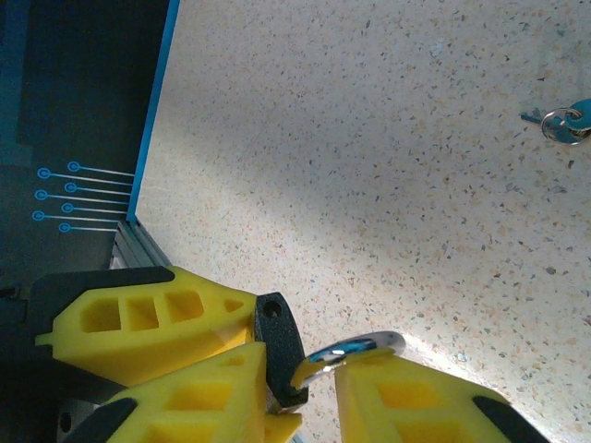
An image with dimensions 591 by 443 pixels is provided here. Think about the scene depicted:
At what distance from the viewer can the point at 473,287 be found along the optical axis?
0.612ft

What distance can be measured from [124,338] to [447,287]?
0.162m

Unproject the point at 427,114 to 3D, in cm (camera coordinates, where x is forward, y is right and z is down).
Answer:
(21.3, 7.7, -6.5)

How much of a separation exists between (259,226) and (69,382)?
0.763 feet

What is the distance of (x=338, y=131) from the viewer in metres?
0.267

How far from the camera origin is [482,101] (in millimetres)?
190

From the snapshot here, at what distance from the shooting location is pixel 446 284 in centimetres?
19.7

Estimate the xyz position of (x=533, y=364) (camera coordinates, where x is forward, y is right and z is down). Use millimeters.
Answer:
(164, 108, 64)

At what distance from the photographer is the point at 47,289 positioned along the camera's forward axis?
0.104m

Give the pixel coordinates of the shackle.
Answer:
(355, 349)

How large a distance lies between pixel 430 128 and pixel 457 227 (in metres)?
0.061

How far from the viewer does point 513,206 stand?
175mm

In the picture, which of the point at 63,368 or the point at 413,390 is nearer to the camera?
the point at 413,390

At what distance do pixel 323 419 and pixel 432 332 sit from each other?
0.363ft

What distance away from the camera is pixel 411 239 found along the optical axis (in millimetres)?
215

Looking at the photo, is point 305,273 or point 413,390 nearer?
point 413,390

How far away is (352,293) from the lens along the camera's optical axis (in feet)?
0.808

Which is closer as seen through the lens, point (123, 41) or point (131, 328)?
point (131, 328)
